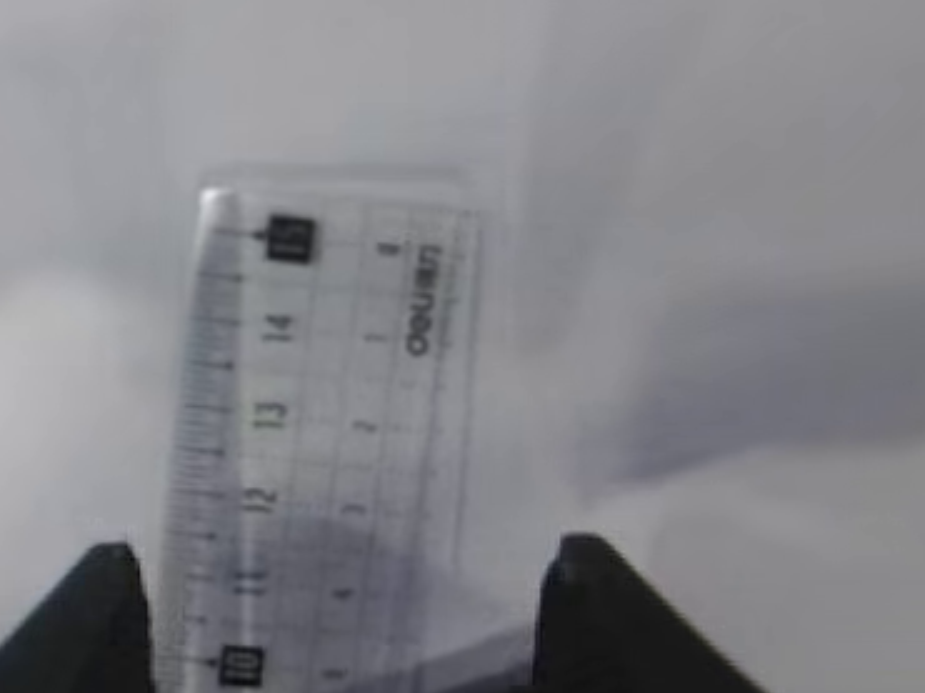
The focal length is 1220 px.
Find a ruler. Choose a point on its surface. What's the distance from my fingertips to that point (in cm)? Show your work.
Where the fingertips would meet: at (338, 575), depth ≈ 12.1 cm
Ruler: at (321, 446), depth ≈ 14.4 cm
Forward = object depth - fingertip depth = 14.4 - 12.1 = 2.3 cm
Right of the fingertips ≈ -0.2 cm
Down from the fingertips ≈ -1.0 cm
Distance = √(forward² + right² + down²) = √(2.3² + (-0.2)² + (-1.0)²) = 2.5 cm
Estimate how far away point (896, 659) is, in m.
0.155
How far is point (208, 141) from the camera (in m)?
0.133
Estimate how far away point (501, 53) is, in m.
0.131
